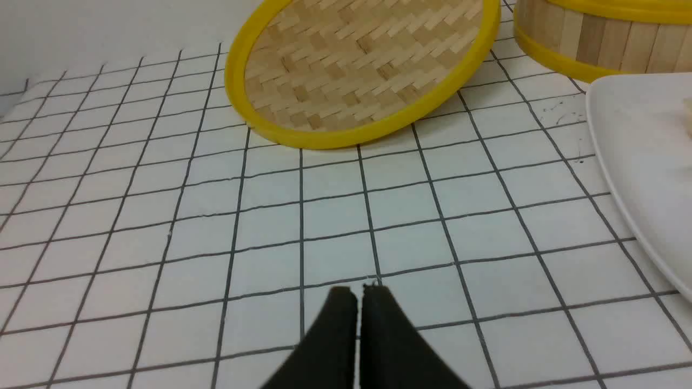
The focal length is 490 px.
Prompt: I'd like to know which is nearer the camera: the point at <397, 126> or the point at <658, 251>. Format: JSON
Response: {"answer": "point at <658, 251>"}

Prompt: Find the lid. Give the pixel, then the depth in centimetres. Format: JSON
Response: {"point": [362, 69], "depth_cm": 43.1}

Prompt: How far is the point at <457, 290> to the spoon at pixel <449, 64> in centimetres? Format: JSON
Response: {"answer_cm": null}

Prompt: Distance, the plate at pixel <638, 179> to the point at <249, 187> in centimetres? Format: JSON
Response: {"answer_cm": 26.9}

